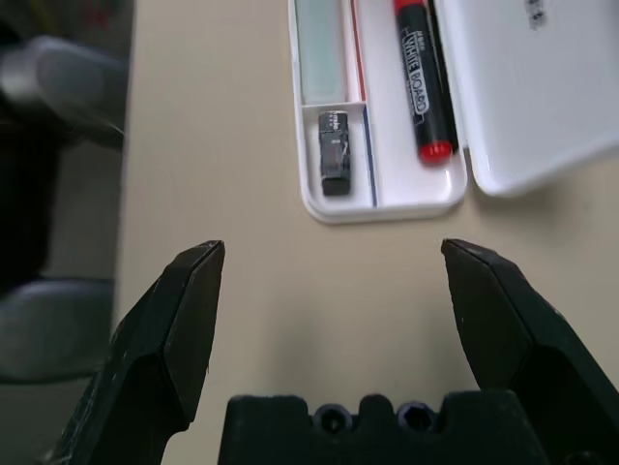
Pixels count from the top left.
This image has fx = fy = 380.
The scene depth at the spot at (x=74, y=329) is 331 millimeters.
Between the spot at (x=108, y=201) and the spot at (x=204, y=231), the one that lies farther from the camera is the spot at (x=108, y=201).
The spot at (x=204, y=33) and the clip at (x=334, y=156) sit about 115 millimeters from each other.
